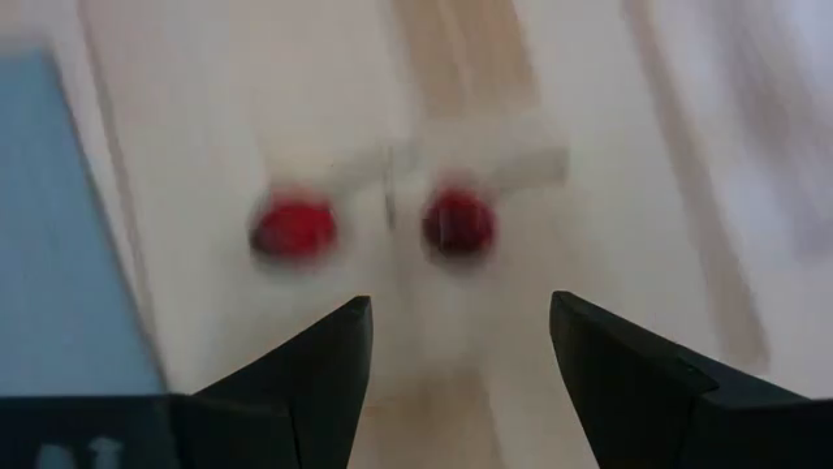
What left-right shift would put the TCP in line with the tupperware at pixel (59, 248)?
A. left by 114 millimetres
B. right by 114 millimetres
A
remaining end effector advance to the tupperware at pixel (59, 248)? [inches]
0.6 inches
